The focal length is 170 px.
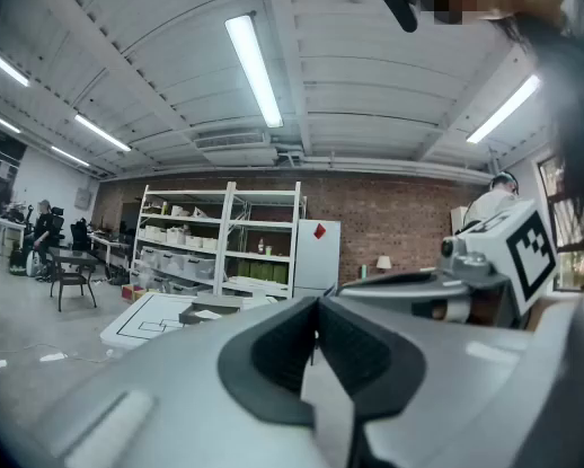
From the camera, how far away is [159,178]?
3531mm

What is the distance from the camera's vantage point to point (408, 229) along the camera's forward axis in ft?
7.976

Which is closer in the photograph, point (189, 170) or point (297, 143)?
point (297, 143)

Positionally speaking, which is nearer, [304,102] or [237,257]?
[304,102]

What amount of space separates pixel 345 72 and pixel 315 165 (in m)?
1.461

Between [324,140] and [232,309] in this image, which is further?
[324,140]

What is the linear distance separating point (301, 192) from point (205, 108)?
1.978m

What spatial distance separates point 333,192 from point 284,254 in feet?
4.269

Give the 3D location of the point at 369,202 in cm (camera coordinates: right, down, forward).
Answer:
(127.7, -51.0, 259.9)

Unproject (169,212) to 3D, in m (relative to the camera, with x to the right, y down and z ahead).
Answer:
(-2.560, -0.388, 3.180)

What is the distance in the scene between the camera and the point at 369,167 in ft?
7.873

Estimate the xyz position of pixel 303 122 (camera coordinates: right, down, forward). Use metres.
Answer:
(0.128, -1.418, 1.884)

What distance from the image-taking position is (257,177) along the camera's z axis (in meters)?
3.021

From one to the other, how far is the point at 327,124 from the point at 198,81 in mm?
1797

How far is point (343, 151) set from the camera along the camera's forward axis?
8.997ft

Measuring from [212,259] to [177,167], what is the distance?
2.570 m

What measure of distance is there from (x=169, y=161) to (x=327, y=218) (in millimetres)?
4063

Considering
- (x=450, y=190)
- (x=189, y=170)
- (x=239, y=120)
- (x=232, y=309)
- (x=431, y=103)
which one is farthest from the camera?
(x=189, y=170)

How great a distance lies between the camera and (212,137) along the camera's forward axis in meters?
2.318

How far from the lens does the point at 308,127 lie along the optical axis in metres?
2.025

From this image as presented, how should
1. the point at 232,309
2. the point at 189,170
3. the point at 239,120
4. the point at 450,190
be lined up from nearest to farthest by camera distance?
the point at 232,309 < the point at 239,120 < the point at 450,190 < the point at 189,170

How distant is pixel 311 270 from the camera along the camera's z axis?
81.14 inches

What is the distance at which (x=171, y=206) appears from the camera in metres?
3.234
